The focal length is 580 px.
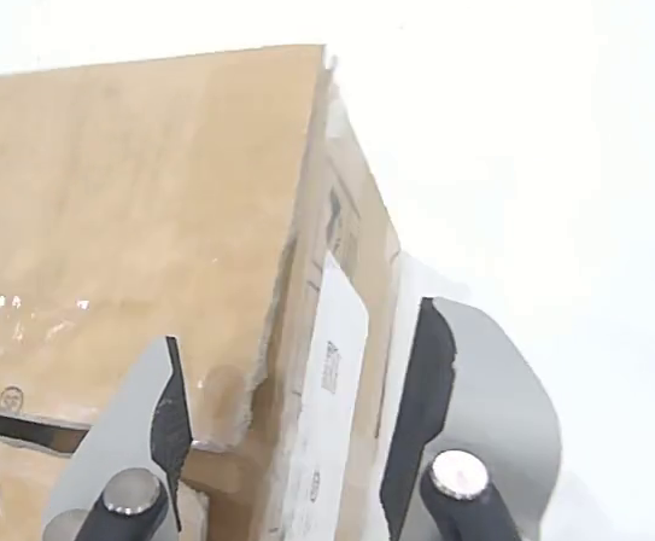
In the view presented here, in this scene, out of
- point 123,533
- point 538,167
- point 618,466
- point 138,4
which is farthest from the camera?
point 138,4

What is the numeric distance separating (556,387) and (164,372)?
0.241 meters

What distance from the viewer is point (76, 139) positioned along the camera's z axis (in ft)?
0.647

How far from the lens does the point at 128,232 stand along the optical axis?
0.586 feet

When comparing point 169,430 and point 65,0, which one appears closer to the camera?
point 169,430

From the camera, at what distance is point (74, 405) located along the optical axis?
0.537 ft

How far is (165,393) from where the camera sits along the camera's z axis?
110mm

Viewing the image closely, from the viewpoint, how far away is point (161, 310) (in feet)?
0.544

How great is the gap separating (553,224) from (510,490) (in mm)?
269

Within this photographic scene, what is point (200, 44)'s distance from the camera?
0.440 meters

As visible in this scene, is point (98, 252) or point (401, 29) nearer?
point (98, 252)

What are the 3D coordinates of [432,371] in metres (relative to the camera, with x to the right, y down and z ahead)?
(0.018, 0.018, 0.102)

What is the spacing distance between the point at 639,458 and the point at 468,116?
0.714 ft

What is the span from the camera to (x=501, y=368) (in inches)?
3.84

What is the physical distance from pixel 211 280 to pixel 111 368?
0.040 m

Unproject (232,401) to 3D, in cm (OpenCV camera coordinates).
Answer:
(-2.6, 3.4, 14.7)

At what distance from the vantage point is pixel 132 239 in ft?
0.583

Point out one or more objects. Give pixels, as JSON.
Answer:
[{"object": "white paper label", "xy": [321, 484]}]
